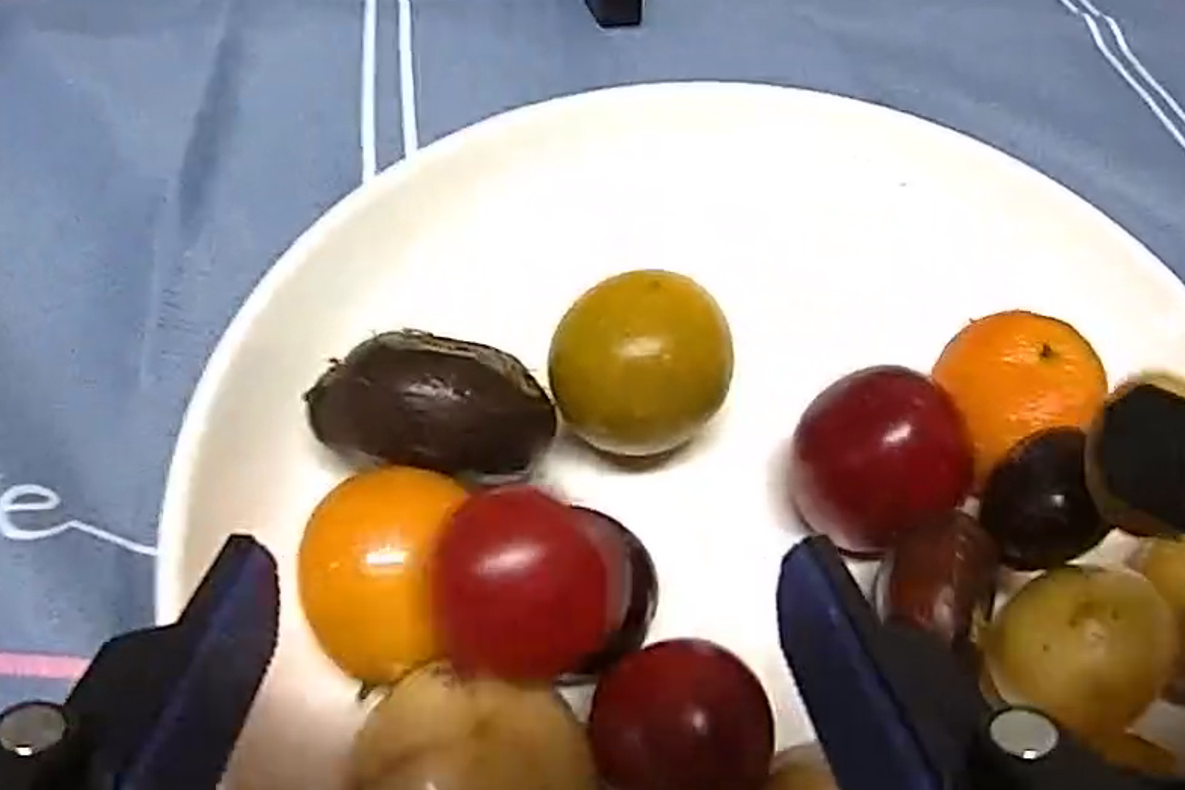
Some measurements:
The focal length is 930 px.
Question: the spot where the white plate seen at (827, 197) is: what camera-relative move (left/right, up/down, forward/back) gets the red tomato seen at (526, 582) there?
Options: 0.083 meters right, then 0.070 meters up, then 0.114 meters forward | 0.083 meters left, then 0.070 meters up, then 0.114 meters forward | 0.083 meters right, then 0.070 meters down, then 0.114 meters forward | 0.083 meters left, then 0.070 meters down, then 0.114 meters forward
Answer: 0.083 meters right, then 0.070 meters up, then 0.114 meters forward

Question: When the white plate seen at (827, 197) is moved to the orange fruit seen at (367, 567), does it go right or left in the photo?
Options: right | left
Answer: left

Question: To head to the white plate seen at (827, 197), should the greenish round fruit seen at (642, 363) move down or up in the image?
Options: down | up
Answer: up

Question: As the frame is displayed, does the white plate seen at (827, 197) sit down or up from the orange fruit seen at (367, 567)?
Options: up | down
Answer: up

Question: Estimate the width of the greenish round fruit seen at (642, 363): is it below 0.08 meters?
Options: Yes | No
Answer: Yes

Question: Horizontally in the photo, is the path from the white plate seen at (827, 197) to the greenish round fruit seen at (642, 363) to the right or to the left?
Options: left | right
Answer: left

